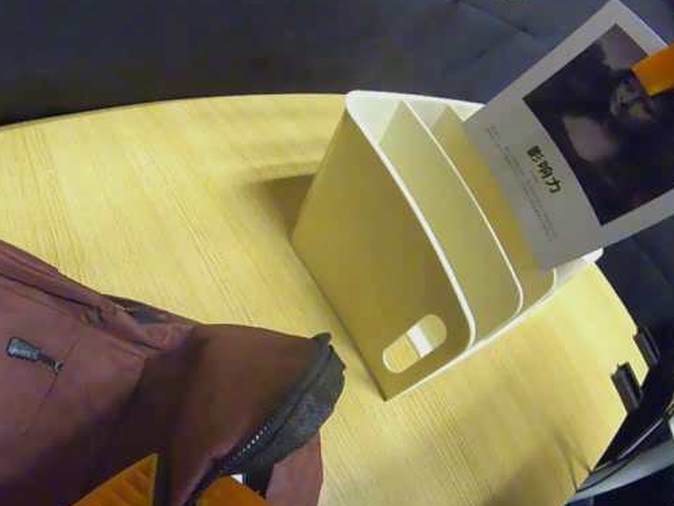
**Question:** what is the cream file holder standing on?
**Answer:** a light wooden table

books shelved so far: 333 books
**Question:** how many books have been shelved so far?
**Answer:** 333 books have been shelved so far.

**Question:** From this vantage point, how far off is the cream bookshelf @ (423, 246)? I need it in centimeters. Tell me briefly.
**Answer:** Somewhere near 33 cm.

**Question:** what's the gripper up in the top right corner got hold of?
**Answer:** an orange finger there is on a book with a mona lisa style picture on its cover.

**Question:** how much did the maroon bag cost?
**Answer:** can't tell from the photo

